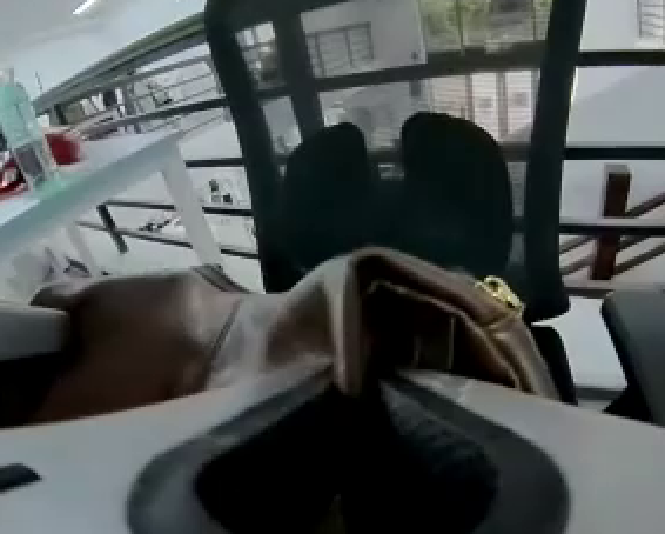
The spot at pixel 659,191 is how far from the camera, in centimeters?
156.4 centimetres
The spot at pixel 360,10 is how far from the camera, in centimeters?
36.7 centimetres
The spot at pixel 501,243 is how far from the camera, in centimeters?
42.2 centimetres
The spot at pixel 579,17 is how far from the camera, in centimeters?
27.4 centimetres
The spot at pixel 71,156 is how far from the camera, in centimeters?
80.4 centimetres
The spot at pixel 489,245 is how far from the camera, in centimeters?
43.0 centimetres
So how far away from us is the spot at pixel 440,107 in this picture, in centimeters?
38.4 centimetres
